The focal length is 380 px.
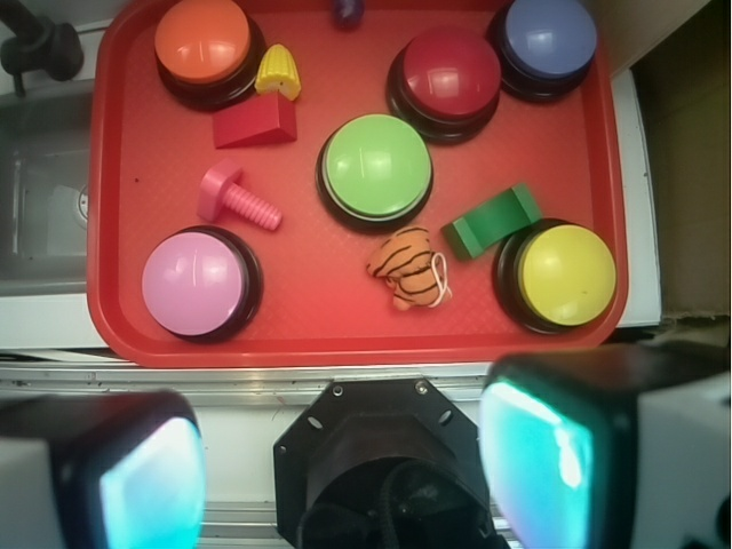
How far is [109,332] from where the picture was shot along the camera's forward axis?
0.884 ft

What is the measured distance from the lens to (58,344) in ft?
0.928

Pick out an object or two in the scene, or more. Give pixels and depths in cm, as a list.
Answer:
- red tray (319, 320): 28.3 cm
- green button (375, 168): 25.3 cm
- small pink ribbed toy (233, 198): 26.2 cm
- pink button (197, 284): 25.2 cm

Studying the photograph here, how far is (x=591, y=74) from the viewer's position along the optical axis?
29.2cm

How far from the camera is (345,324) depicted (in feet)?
0.930

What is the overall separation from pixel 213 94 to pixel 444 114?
170 millimetres

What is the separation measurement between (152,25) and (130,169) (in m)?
0.125

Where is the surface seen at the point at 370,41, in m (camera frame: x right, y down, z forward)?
(0.018, -0.192, 0.295)

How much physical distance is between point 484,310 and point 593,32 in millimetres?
230

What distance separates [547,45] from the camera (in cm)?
26.6

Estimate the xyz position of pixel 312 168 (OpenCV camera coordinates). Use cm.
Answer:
(-2.7, -8.5, 28.9)

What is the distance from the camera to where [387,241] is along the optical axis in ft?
0.858

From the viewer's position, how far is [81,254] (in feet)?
0.945

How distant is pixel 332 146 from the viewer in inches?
10.10

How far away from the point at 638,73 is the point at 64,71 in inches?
19.80
